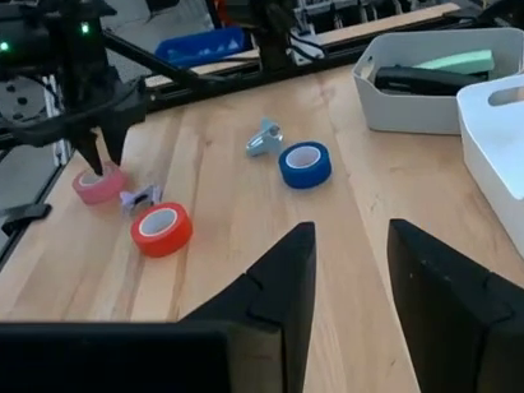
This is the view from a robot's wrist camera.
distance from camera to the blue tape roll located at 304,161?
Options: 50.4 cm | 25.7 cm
50.4 cm
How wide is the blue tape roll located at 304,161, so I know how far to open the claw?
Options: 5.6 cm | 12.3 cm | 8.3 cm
5.6 cm
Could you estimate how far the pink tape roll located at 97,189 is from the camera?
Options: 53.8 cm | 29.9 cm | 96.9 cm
53.8 cm
